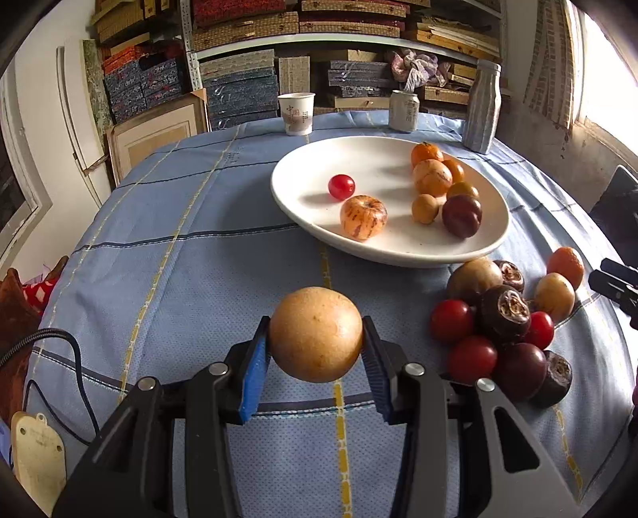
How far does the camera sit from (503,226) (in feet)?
0.584

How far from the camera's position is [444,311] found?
0.136 metres

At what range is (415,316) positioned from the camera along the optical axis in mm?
161

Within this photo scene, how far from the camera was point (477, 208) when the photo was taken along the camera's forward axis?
180mm

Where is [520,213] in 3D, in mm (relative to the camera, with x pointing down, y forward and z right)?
(-66, 241, 279)

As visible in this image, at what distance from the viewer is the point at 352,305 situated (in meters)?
0.111

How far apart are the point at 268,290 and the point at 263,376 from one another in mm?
95

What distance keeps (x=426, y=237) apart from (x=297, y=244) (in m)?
0.117

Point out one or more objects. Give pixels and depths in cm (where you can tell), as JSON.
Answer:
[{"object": "steel bottle", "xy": [483, 116], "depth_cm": 34.3}, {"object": "can", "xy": [404, 116], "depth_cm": 42.1}, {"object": "white plate", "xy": [399, 255], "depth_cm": 15.0}, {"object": "paper cup", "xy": [296, 114], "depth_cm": 40.5}, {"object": "black cable", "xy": [79, 364]}, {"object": "round tan fruit", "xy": [315, 339], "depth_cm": 9.6}]

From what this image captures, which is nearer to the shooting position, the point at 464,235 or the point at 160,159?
the point at 464,235

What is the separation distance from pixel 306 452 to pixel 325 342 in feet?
0.236

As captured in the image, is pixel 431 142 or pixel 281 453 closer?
pixel 281 453

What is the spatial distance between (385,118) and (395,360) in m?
0.590

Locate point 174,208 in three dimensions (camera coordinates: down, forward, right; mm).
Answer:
(-70, 276, -183)

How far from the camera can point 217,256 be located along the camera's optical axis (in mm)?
212

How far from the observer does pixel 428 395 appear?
6.1 cm

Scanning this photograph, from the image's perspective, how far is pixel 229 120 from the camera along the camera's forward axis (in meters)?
1.117

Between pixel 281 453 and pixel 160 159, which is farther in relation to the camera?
pixel 160 159
